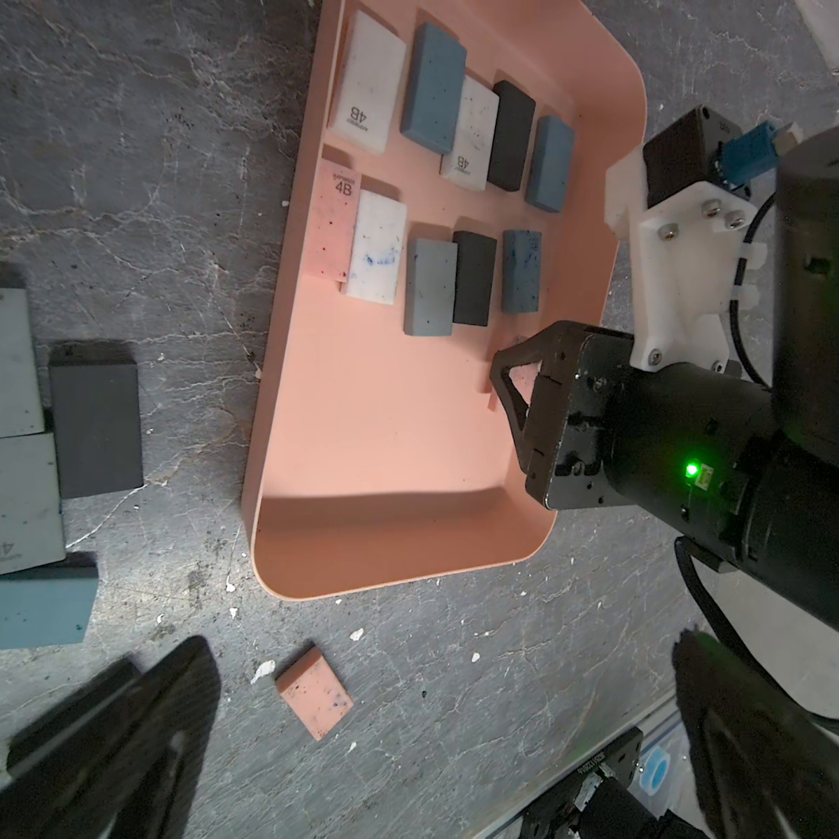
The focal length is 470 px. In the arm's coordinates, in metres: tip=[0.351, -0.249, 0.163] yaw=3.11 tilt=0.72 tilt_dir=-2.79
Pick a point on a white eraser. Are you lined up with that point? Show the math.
White eraser: pixel (382, 217)
Spot straight below the gripper: (256, 484)
Error right in the image ≈ 0.066 m
Error up in the image ≈ 0.100 m
Image right, in the arm's axes = (cos(yaw), sin(yaw)) = (cos(3.11), sin(3.11)) = (-1.000, 0.032)
Image up, in the arm's axes = (-sin(yaw), cos(yaw)) = (-0.032, -1.000)
Move = error right · image right + error up · image up = 0.066 · (-1.000, 0.032) + 0.100 · (-0.032, -1.000) = (-0.069, -0.098) m
Target = tip + move = (0.351, -0.249) + (-0.069, -0.098) = (0.282, -0.347) m
Distance to move = √((-0.069)² + (-0.098)²) = 0.120 m
Lined up (within 0.02 m)? 0.120 ≥ 0.02, so no
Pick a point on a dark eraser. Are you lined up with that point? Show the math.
Dark eraser: pixel (517, 103)
Spot straight below the gripper: (256, 484)
Error right in the image ≈ 0.146 m
Error up in the image ≈ 0.158 m
Image right, in the arm's axes = (cos(yaw), sin(yaw)) = (cos(3.11), sin(3.11)) = (-1.000, 0.032)
Image up, in the arm's axes = (-sin(yaw), cos(yaw)) = (-0.032, -1.000)
Move = error right · image right + error up · image up = 0.146 · (-1.000, 0.032) + 0.158 · (-0.032, -1.000) = (-0.151, -0.153) m
Target = tip + move = (0.351, -0.249) + (-0.151, -0.153) = (0.200, -0.402) m
Distance to move = √((-0.151)² + (-0.153)²) = 0.215 m
Lined up (within 0.02 m)? 0.215 ≥ 0.02, so no
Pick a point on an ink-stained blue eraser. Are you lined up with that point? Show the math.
Ink-stained blue eraser: pixel (438, 54)
Spot straight below the gripper: (256, 484)
Error right in the image ≈ 0.095 m
Error up in the image ≈ 0.166 m
Image right, in the arm's axes = (cos(yaw), sin(yaw)) = (cos(3.11), sin(3.11)) = (-1.000, 0.032)
Image up, in the arm's axes = (-sin(yaw), cos(yaw)) = (-0.032, -1.000)
Move = error right · image right + error up · image up = 0.095 · (-1.000, 0.032) + 0.166 · (-0.032, -1.000) = (-0.100, -0.163) m
Target = tip + move = (0.351, -0.249) + (-0.100, -0.163) = (0.251, -0.412) m
Distance to move = √((-0.100)² + (-0.163)²) = 0.191 m
Lined up (within 0.02 m)? 0.191 ≥ 0.02, so no
